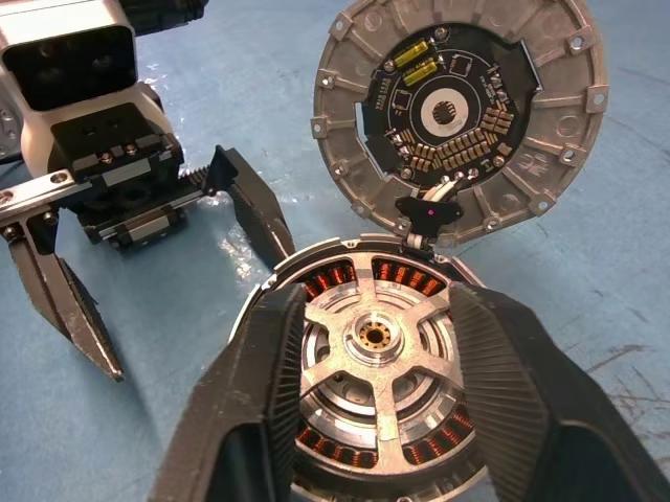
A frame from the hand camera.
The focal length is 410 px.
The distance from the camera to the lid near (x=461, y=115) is 13 cm.
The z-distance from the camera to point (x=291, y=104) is 28 cm.
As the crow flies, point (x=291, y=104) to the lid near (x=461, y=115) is 18 cm.
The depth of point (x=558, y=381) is 7 cm.
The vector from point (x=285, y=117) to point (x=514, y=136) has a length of 18 cm.
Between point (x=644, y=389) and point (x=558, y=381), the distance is 12 cm.
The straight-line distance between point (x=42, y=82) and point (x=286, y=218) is 11 cm.
